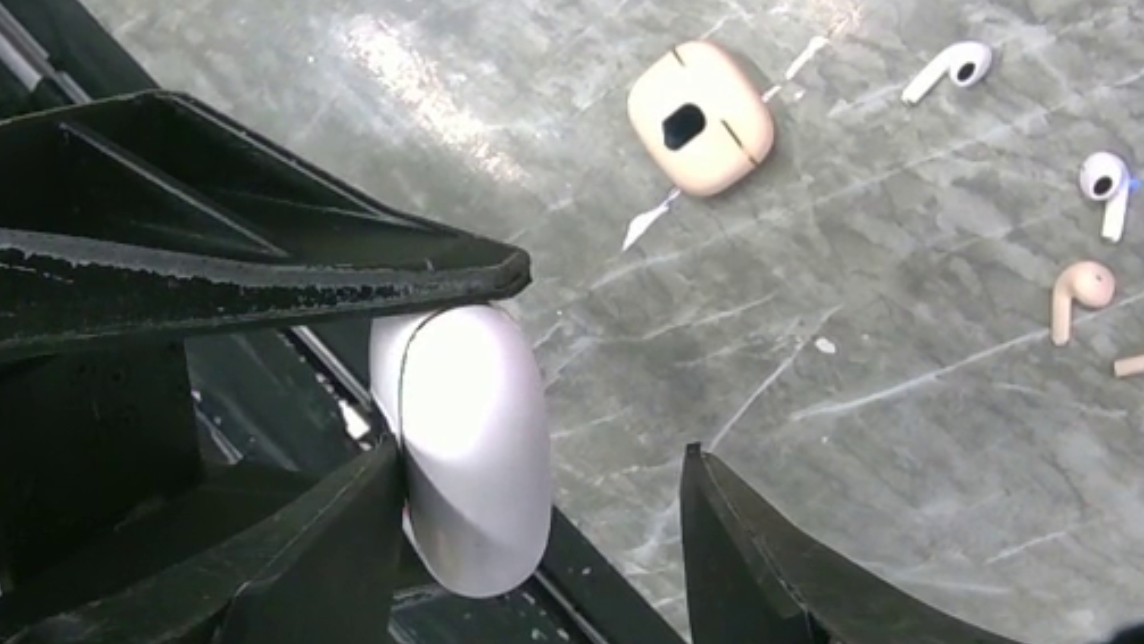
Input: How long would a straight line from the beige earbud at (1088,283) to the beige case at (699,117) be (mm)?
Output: Approx. 149 millimetres
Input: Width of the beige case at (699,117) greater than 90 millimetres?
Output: No
